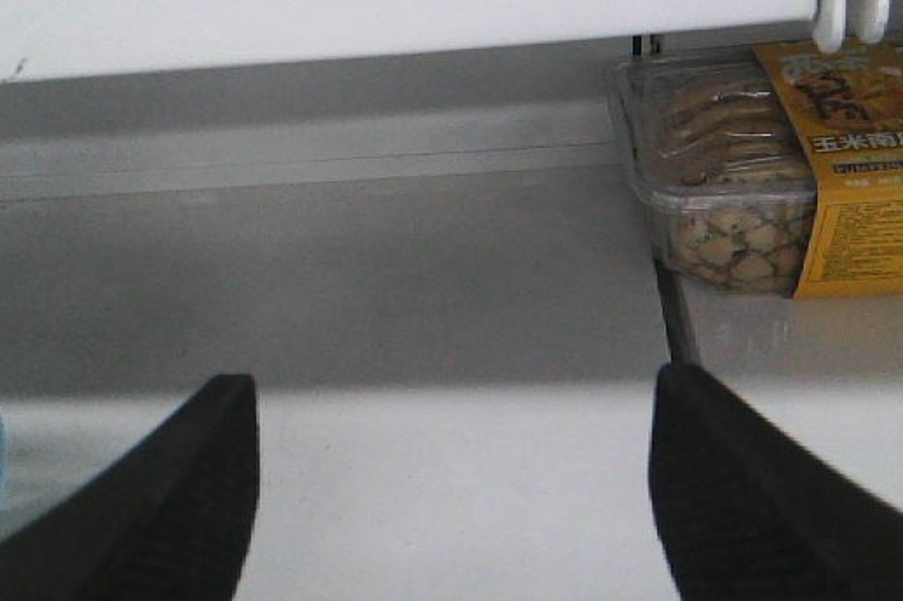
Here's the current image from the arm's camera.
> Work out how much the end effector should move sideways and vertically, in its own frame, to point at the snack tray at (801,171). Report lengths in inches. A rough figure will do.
Right by 7 in; down by 2 in.
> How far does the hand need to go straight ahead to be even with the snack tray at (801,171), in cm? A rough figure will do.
29 cm.
